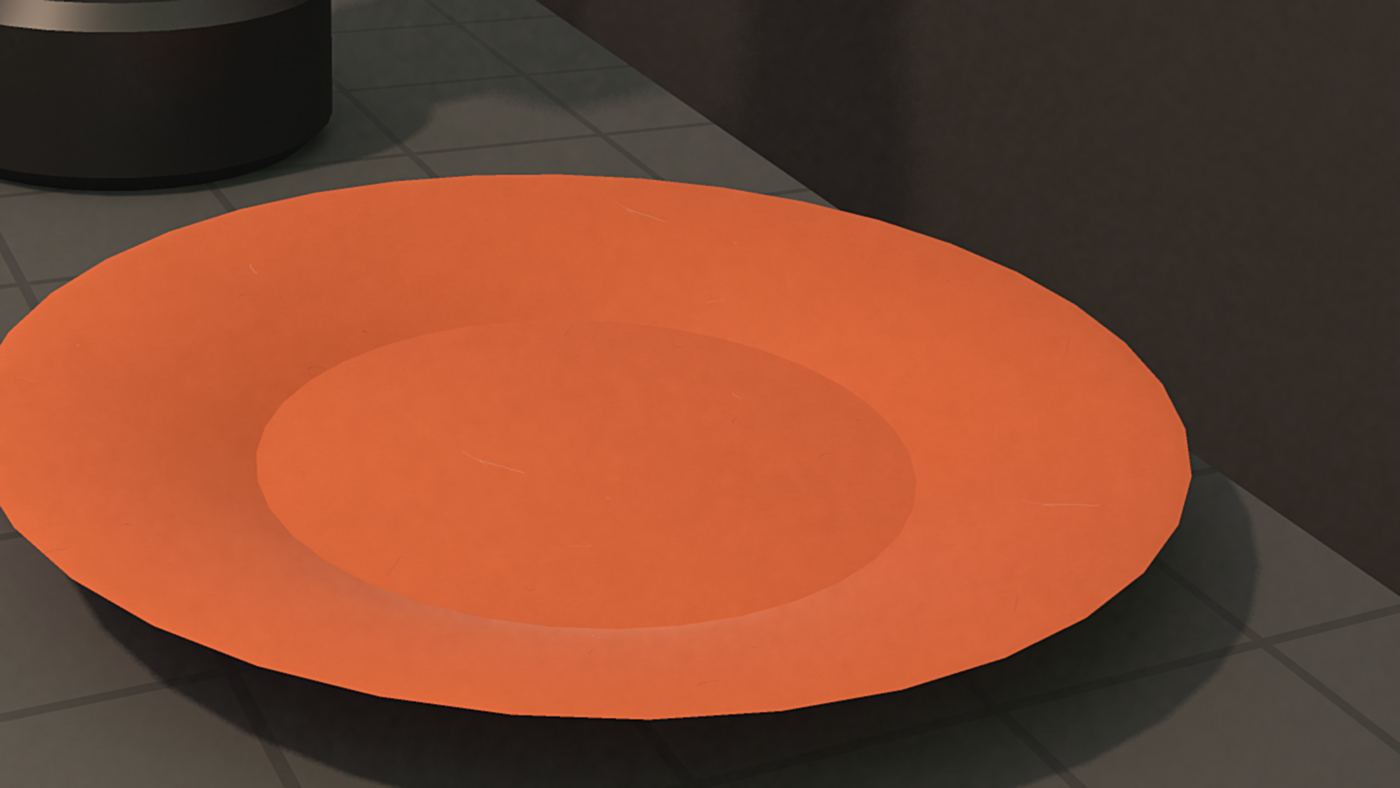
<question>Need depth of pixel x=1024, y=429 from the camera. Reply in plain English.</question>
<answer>I'd say 30.1 centimeters.</answer>
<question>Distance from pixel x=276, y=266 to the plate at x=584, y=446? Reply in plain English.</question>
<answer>It comes to 6.4 centimeters.</answer>
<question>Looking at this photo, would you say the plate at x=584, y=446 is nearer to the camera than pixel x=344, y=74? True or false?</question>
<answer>true</answer>
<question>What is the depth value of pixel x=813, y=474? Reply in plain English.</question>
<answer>That's 29.9 centimeters.</answer>
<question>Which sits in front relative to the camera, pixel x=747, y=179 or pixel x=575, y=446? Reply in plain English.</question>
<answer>Pixel x=575, y=446 is nearer the lens.</answer>
